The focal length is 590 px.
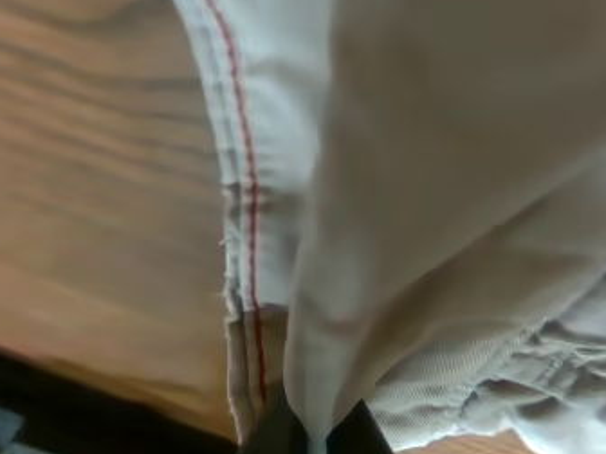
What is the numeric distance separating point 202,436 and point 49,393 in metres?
0.064

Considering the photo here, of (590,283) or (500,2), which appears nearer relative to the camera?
(500,2)

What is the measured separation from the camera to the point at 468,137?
0.090 meters

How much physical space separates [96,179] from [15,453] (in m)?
0.163

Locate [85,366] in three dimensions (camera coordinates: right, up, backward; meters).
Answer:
(-0.082, -0.052, -0.224)

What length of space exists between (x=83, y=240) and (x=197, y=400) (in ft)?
0.299

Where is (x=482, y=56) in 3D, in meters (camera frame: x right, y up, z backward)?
(0.025, 0.024, -0.080)

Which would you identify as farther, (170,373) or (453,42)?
(170,373)

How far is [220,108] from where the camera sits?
4.09 inches

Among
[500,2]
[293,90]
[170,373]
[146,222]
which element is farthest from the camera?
[170,373]

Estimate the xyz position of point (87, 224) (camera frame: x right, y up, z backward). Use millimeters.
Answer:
(-53, 1, -146)

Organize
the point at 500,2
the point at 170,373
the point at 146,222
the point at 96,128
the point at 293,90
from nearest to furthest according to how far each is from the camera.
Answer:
the point at 500,2 < the point at 293,90 < the point at 96,128 < the point at 146,222 < the point at 170,373

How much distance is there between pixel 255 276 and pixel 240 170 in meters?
0.034

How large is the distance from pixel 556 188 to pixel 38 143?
10.4 cm

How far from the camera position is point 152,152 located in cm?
11.8

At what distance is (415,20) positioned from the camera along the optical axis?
0.258 feet

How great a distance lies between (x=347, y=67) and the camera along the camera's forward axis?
0.290 ft

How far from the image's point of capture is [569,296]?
0.108 m

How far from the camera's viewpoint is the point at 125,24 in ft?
0.312

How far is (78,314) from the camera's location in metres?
0.189

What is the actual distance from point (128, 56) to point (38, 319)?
13.3 centimetres

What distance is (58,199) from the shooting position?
0.463ft
